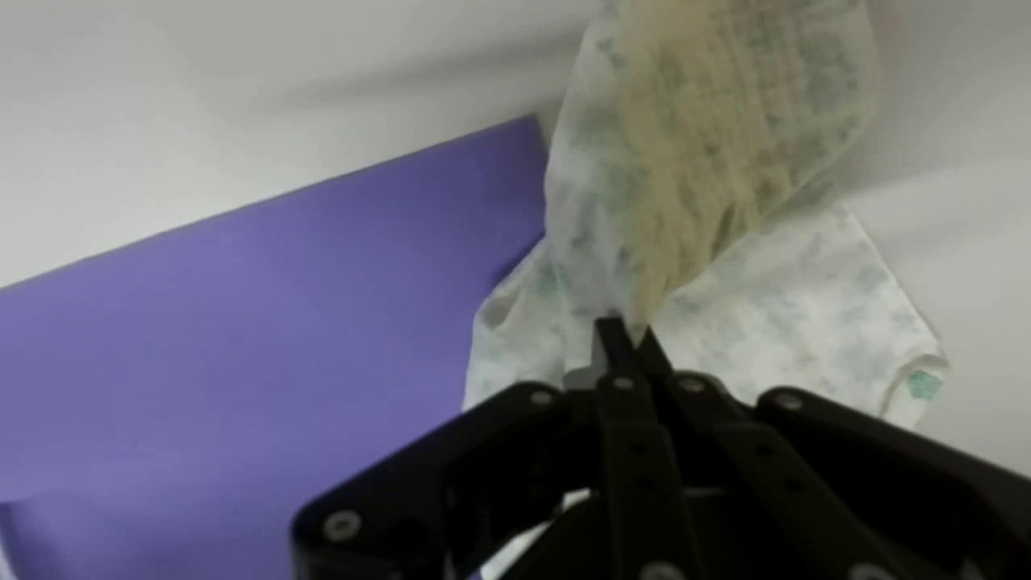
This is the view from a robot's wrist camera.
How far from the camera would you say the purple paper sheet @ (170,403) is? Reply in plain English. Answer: The purple paper sheet @ (170,403) sits about 22.8 cm away.
